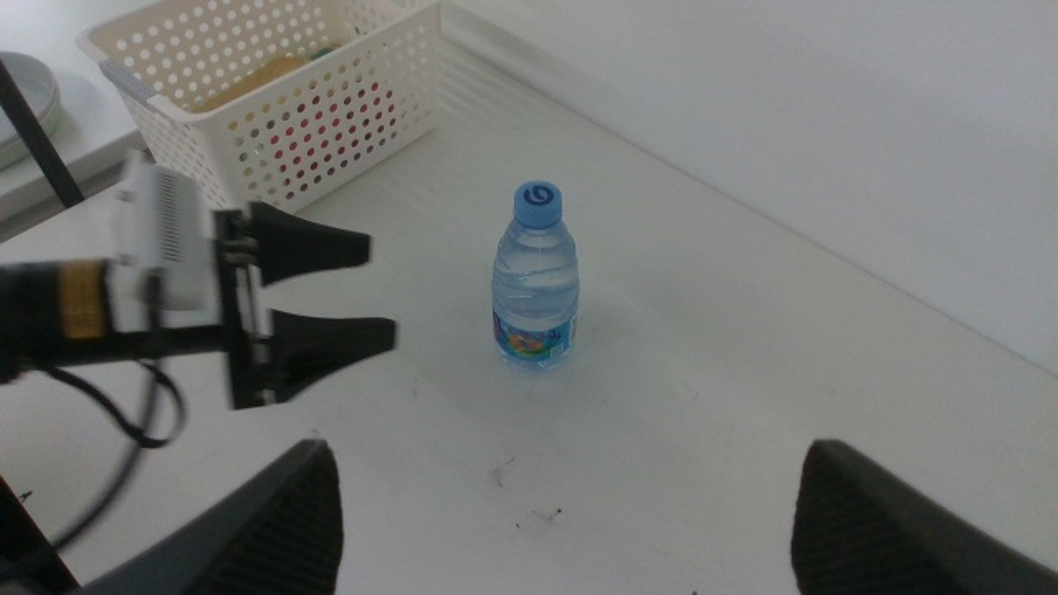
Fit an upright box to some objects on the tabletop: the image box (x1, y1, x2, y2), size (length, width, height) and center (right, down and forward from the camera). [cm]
1. clear plastic water bottle: [493, 182, 579, 370]; [5.9, 3.6, 17.2]; [0.5, 0.0, 52.9] cm

